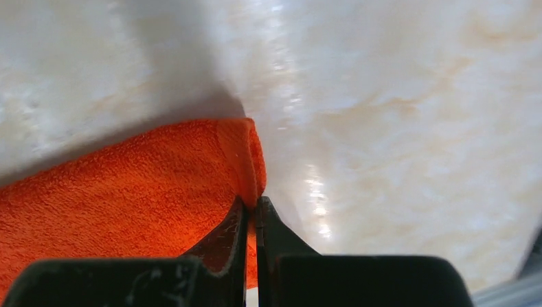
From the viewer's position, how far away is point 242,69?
124 millimetres

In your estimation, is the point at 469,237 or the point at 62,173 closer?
the point at 62,173

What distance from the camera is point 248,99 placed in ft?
0.432

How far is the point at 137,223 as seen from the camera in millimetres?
146

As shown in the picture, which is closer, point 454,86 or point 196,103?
point 196,103

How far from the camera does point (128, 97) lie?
0.119 meters

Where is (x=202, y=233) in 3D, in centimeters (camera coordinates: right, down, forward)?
(-3.7, 4.3, 15.7)

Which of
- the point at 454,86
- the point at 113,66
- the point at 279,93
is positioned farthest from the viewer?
the point at 454,86

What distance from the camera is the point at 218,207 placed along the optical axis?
0.151m

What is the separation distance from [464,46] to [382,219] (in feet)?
0.373

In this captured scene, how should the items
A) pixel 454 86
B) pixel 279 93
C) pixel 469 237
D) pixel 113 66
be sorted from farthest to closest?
1. pixel 469 237
2. pixel 454 86
3. pixel 279 93
4. pixel 113 66

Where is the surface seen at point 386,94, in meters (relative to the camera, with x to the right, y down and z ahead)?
(0.057, -0.029, 0.147)

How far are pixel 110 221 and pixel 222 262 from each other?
9.9 cm

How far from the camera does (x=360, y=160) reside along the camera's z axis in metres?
0.168

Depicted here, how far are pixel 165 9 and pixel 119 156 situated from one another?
0.209ft

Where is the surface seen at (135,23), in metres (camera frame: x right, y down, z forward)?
(-0.049, -0.047, 0.105)

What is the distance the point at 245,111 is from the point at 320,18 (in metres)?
0.049

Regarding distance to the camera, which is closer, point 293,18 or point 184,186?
point 293,18

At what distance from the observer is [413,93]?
15.1 centimetres

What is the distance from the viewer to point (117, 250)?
0.151 m

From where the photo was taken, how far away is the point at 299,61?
0.128 meters

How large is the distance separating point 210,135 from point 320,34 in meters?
0.063

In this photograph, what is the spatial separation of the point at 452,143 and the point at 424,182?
29 mm
